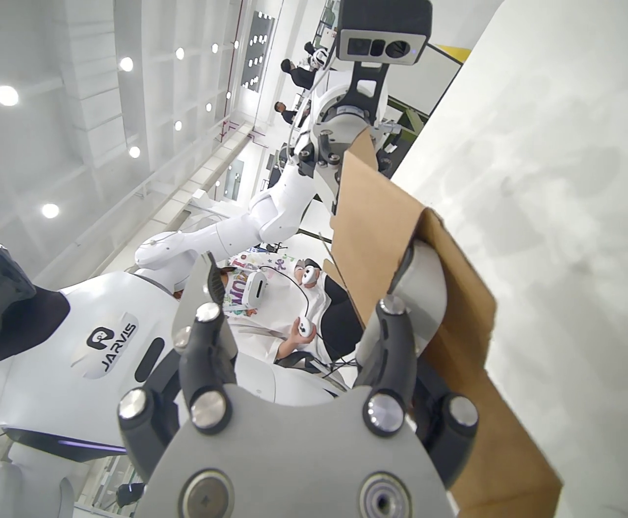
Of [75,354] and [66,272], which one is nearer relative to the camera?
[75,354]

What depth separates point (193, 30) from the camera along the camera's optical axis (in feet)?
16.324

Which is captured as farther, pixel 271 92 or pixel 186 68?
pixel 271 92

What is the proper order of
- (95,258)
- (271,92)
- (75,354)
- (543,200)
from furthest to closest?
1. (271,92)
2. (95,258)
3. (75,354)
4. (543,200)

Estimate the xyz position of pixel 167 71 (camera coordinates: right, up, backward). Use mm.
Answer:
(-3069, 3774, -4846)

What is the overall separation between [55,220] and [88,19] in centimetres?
322.2

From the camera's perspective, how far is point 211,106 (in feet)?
21.738

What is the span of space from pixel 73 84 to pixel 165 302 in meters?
5.249

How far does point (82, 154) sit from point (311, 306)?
5439mm

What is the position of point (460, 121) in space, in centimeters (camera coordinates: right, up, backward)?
(27.8, 22.6, -41.1)

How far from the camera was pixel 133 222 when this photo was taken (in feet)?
16.817

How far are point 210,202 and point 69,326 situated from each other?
6423mm

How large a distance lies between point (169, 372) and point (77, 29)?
18.122 feet

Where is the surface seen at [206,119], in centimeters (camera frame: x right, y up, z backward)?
(-294.9, 364.5, -663.9)

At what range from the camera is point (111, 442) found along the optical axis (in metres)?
0.298

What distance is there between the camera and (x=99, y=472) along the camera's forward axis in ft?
11.937

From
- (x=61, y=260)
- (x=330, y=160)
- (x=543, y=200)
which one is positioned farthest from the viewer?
(x=61, y=260)

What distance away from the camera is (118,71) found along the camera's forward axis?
407.2 centimetres

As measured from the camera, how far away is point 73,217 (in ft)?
13.152

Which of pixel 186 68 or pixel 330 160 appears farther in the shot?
pixel 186 68

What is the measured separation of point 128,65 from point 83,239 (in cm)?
339.2

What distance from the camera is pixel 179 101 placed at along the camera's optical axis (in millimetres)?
5469

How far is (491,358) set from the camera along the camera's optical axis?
0.813 feet
